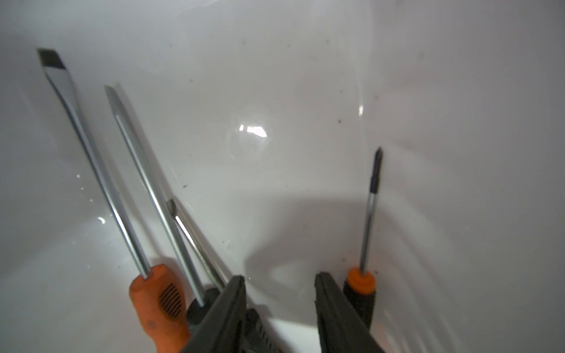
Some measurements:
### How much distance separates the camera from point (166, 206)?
approximately 9.8 cm

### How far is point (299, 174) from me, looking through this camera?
approximately 8.5 cm

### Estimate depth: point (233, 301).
approximately 7.8 cm

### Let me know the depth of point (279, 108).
approximately 7.8 cm

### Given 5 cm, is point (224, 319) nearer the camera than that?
no

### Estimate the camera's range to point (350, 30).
approximately 6.7 cm

